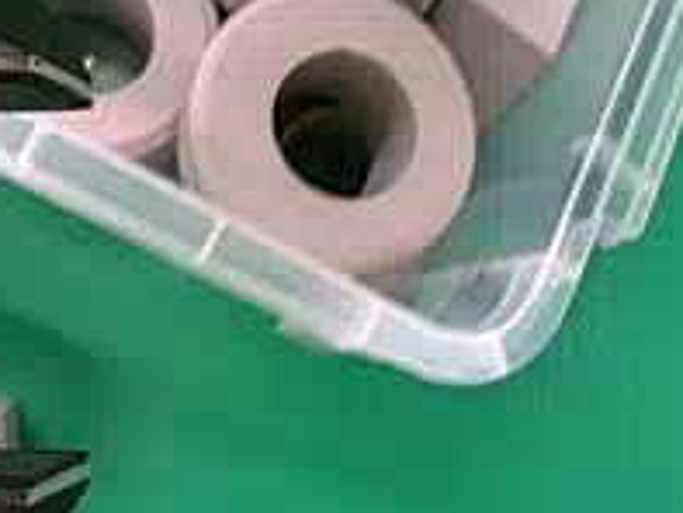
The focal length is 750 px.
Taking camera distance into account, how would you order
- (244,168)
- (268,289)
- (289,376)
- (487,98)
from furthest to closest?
1. (289,376)
2. (487,98)
3. (244,168)
4. (268,289)

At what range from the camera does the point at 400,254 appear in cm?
24.9

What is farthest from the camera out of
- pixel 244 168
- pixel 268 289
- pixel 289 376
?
pixel 289 376

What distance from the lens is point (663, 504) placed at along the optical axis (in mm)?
391

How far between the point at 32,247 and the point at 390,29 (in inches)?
6.72

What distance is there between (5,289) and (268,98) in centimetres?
14.7

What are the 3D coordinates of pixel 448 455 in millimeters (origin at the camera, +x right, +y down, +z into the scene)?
(53, 97, 359)

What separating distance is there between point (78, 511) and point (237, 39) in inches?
7.87

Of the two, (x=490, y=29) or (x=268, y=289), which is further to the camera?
(x=490, y=29)

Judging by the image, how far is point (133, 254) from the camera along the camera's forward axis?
32.6cm

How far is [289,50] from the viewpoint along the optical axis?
0.799 feet

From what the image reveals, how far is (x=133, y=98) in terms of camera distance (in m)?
0.28

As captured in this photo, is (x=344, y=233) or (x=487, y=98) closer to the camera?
(x=344, y=233)

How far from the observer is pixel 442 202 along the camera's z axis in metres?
0.26

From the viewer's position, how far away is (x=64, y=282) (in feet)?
1.04

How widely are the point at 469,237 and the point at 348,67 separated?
0.260 feet

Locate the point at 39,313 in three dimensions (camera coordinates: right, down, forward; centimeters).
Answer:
(-12.1, 2.3, 31.5)

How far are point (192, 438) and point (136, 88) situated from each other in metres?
0.15

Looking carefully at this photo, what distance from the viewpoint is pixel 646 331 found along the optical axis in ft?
1.31

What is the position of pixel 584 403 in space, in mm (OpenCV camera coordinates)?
(128, 78, 383)

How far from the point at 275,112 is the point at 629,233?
13.2 centimetres

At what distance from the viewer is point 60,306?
12.48 inches
